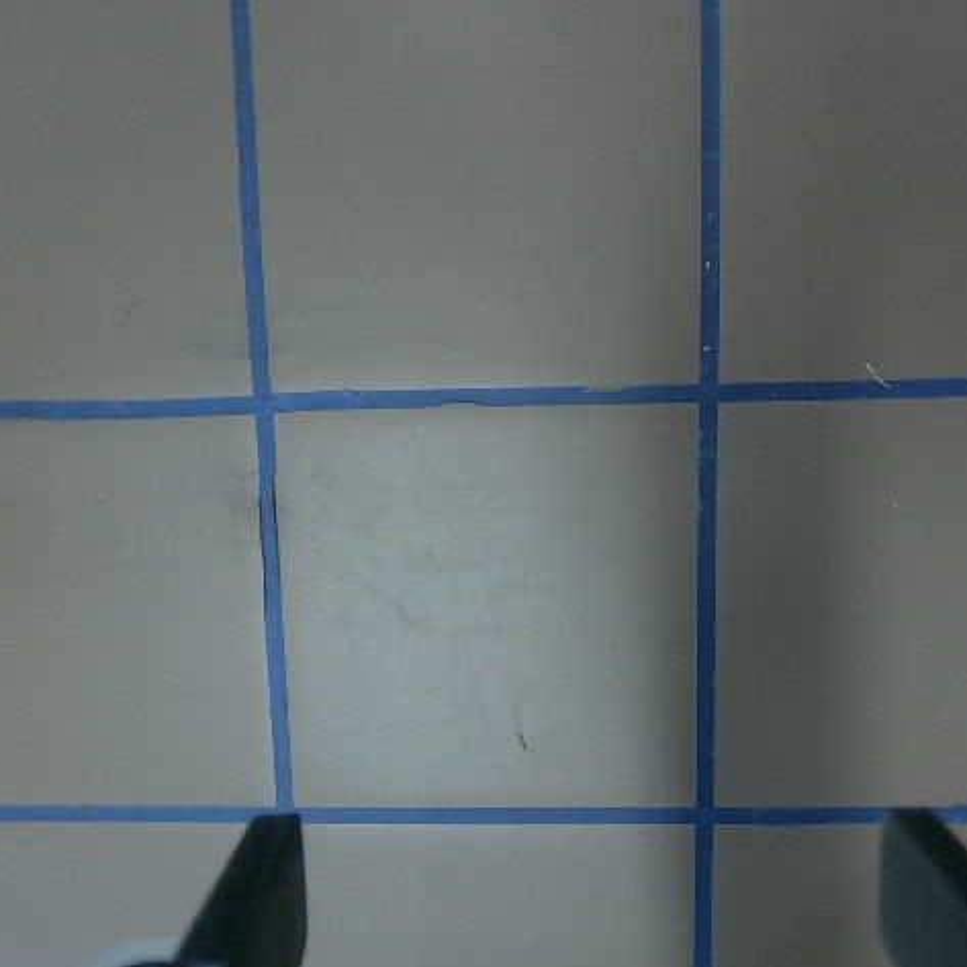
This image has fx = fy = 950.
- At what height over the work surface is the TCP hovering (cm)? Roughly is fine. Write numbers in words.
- thirty-six centimetres
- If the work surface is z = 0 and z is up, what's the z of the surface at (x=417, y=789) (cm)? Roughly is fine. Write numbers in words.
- zero centimetres
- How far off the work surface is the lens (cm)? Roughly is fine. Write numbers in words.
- fifty-one centimetres
